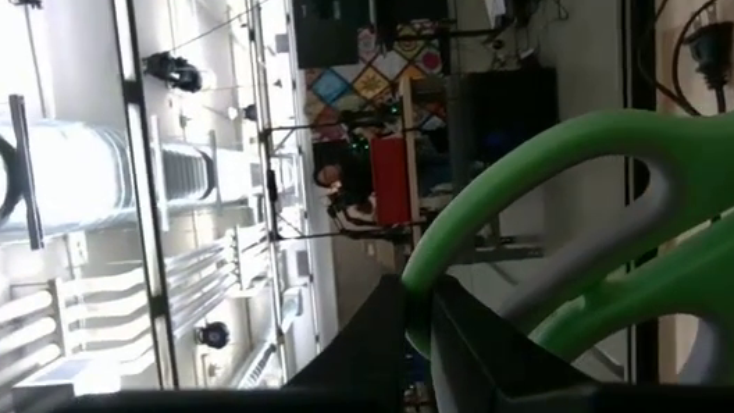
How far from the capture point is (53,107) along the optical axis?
2777 millimetres

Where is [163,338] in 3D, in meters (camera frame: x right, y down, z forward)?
(-1.230, 0.798, 2.699)

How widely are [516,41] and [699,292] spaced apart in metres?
3.197

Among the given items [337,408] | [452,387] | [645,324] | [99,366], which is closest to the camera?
[337,408]

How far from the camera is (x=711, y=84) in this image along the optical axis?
0.296 m

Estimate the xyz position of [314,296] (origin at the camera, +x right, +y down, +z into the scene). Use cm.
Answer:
(-51.0, 88.6, 439.6)

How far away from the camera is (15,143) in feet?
6.788

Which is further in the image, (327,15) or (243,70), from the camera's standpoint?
(243,70)

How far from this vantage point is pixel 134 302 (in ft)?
9.445

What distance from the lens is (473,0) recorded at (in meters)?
3.357

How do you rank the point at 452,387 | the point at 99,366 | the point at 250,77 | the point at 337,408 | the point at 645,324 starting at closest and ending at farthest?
the point at 337,408 < the point at 452,387 < the point at 645,324 < the point at 99,366 < the point at 250,77

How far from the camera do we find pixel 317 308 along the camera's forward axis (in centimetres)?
440.8

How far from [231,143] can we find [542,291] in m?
4.269

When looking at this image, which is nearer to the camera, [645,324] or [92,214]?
[645,324]

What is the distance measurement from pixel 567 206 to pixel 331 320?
8.910 feet

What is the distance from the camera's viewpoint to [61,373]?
2421mm

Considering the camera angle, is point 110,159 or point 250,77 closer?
point 110,159

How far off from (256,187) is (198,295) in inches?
46.07

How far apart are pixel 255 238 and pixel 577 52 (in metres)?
3.206

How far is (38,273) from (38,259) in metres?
0.079

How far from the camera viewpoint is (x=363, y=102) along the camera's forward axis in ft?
11.484

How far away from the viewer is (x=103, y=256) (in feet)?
9.715

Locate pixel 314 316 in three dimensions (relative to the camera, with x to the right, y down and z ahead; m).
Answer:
(-0.513, 1.083, 4.417)
